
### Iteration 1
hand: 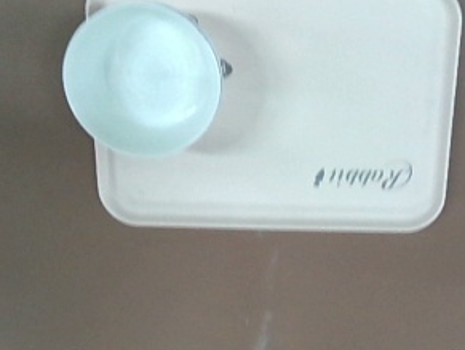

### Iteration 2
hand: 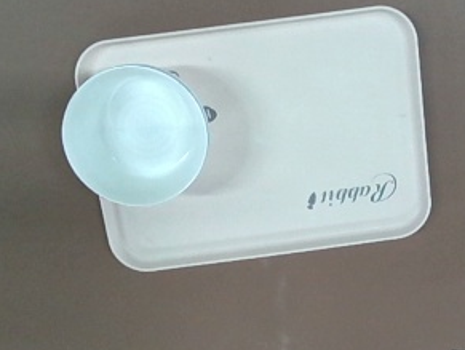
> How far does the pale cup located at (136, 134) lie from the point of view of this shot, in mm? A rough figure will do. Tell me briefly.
567 mm from the camera.
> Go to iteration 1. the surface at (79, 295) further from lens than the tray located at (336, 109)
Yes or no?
Yes
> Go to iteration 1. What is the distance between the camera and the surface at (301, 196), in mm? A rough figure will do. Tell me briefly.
Somewhere near 554 mm.
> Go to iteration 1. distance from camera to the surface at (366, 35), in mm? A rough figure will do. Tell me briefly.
Roughly 498 mm.
